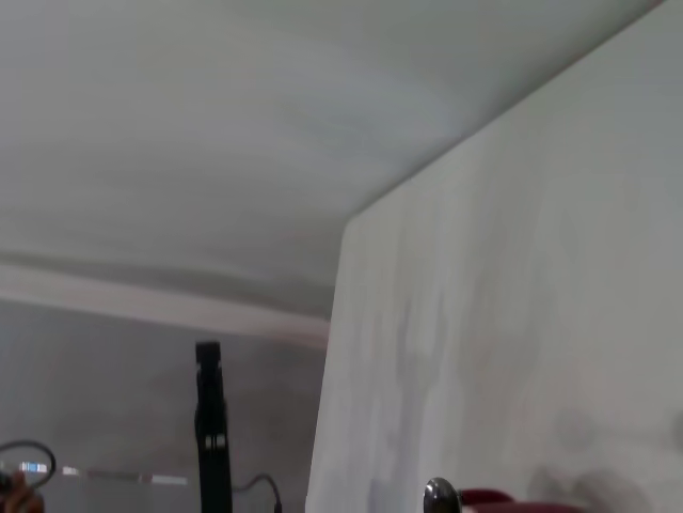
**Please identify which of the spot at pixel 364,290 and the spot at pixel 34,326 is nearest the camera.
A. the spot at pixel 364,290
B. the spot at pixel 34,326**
A.

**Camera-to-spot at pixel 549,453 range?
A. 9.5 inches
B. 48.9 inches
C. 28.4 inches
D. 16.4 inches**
D.

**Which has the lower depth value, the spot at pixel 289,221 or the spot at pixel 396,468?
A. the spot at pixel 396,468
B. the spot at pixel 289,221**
A.

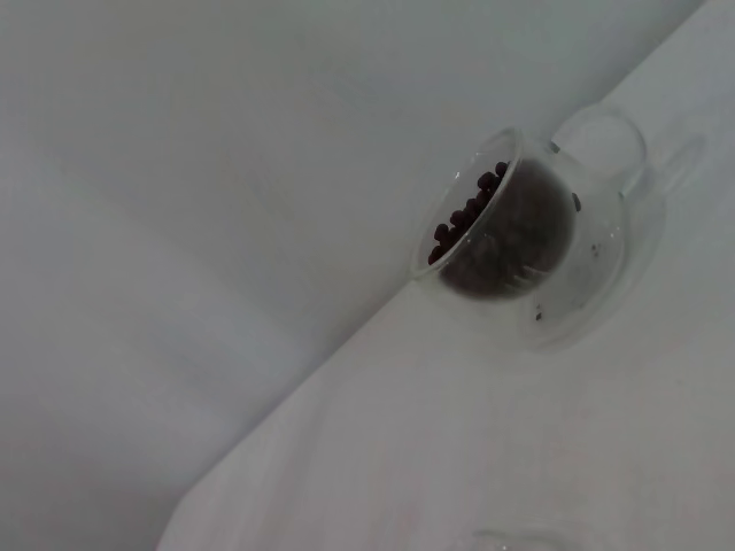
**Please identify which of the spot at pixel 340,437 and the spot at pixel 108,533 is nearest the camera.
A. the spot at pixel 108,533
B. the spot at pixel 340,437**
B.

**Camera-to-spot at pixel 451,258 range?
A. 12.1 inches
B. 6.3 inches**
A.

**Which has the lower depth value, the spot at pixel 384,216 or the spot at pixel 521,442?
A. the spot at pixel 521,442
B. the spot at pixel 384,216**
A.

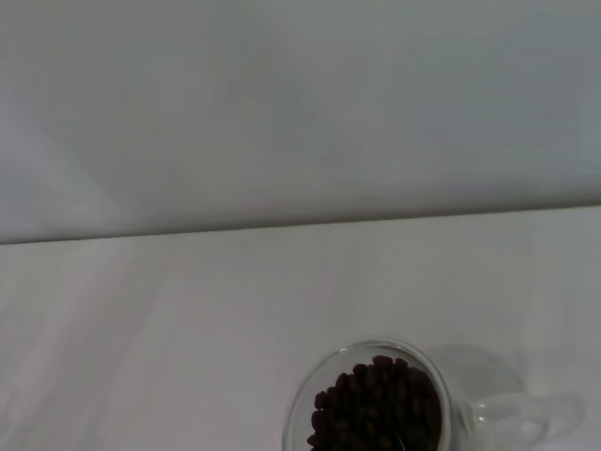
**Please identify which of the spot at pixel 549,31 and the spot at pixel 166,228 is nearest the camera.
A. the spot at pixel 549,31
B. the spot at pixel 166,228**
A.

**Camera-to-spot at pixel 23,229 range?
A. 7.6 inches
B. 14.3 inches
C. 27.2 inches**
C.

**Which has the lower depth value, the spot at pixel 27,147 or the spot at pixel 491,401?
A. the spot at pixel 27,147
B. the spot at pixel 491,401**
B.

